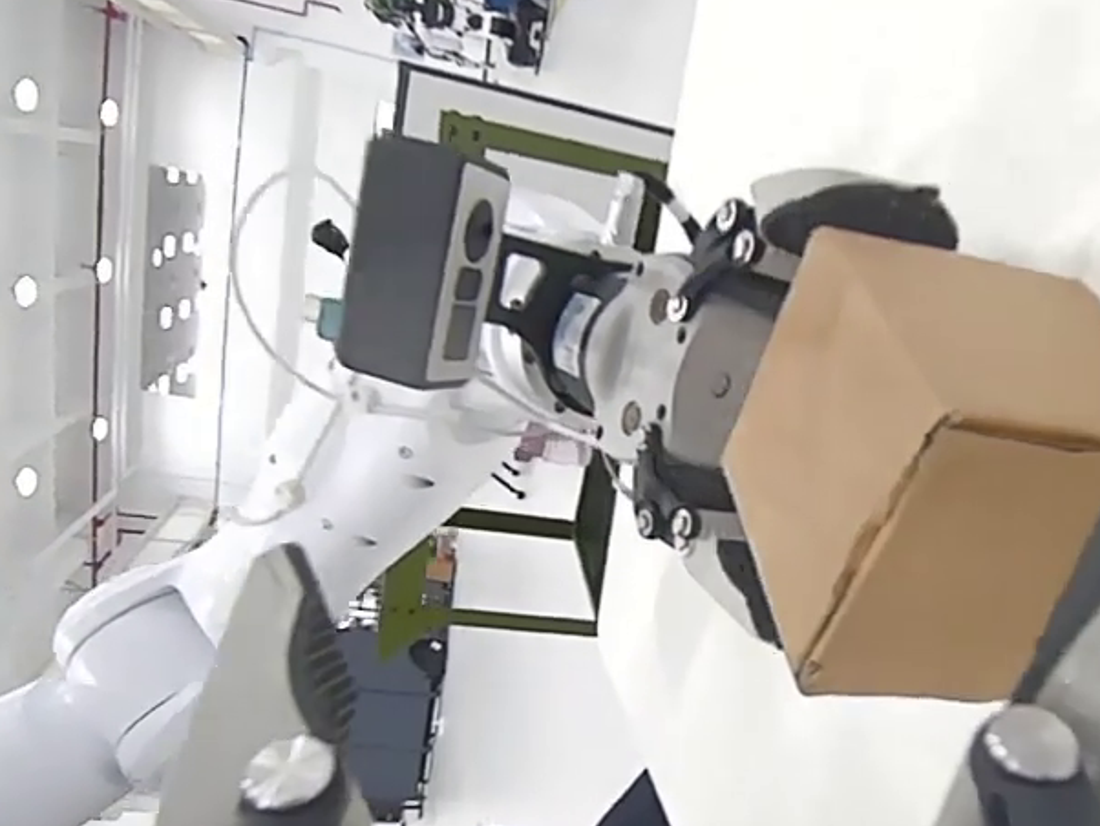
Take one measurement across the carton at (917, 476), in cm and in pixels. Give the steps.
Real size: about 11.8 cm
Edges: (777, 617), (1097, 297)
Size in the image = sqrt((1097 - 777)^2 + (617 - 297)^2) = 453 px
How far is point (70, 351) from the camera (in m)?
6.311
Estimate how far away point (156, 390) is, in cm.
641.7
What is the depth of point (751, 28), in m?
0.501
